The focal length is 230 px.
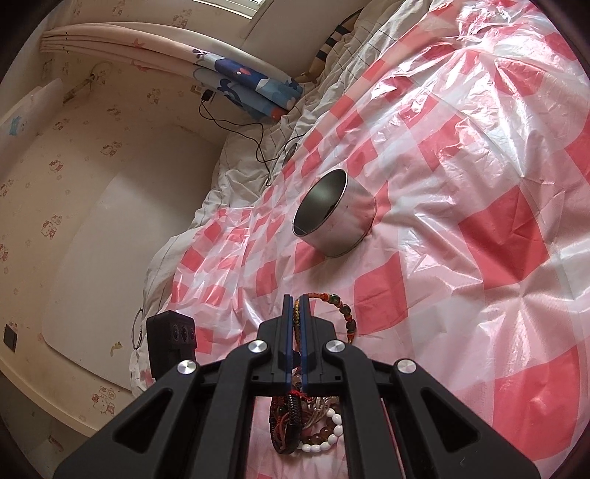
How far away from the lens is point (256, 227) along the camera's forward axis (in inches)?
23.47

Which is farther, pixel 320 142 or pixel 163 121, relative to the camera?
pixel 163 121

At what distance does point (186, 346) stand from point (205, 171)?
107.7 cm

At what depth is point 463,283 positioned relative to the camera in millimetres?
108

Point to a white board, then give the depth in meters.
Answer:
[111, 265], 0.671 meters

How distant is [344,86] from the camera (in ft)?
1.68

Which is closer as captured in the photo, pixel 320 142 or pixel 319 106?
pixel 320 142

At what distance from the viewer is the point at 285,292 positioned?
1.035 ft

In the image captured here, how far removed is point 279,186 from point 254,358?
0.57 m

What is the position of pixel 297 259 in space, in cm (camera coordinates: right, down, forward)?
(0.3, 1.7, 32.7)

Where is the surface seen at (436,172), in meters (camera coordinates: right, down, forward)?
(0.117, -0.063, 0.155)

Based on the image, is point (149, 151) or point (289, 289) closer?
point (289, 289)

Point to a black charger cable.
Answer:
(258, 144)

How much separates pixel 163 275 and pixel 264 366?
1.928ft

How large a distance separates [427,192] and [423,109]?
14.4 centimetres

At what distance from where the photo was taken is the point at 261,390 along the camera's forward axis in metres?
0.07

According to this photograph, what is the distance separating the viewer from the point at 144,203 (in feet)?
2.77

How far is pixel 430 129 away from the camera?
0.18 metres

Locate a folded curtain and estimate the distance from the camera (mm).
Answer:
(243, 92), 724 mm

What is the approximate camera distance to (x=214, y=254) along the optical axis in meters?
0.59
